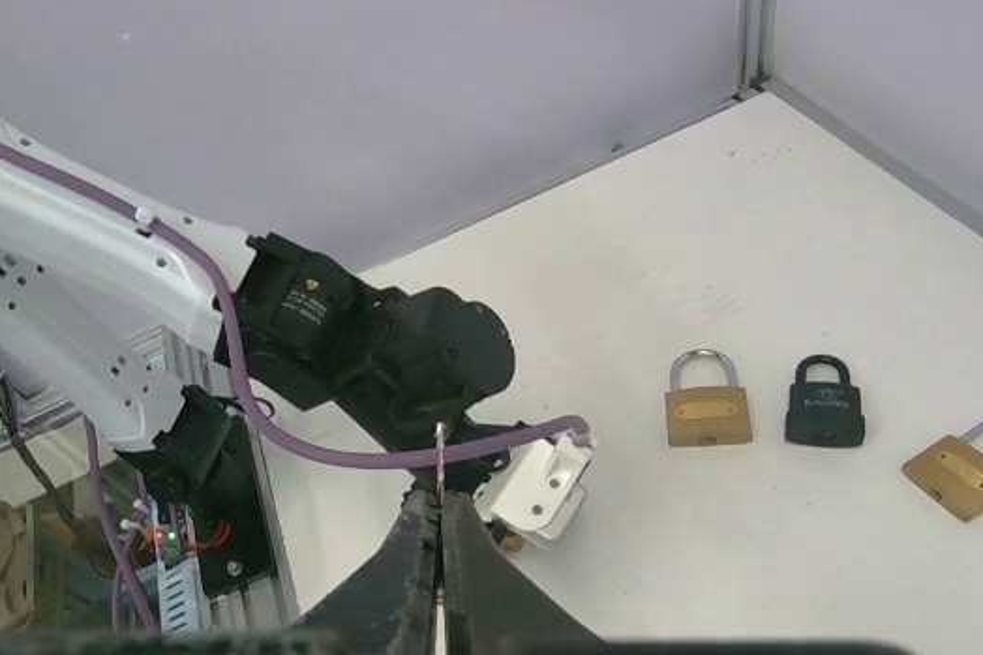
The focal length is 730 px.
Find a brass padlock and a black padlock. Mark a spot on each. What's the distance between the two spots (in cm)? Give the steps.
Brass padlock: at (706, 415), depth ~ 60.8 cm
Black padlock: at (824, 415), depth ~ 57.2 cm
Gap in the image plane ~ 8.1 cm
Depth gap = 60.8 - 57.2 = 3.6 cm
Total distance = sqrt(gap in the image plane**2 + depth gap**2) = sqrt(8.1**2 + 3.6**2) = 8.9 cm
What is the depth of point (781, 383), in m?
0.629
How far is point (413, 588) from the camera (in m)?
0.093
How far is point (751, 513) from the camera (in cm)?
56.9
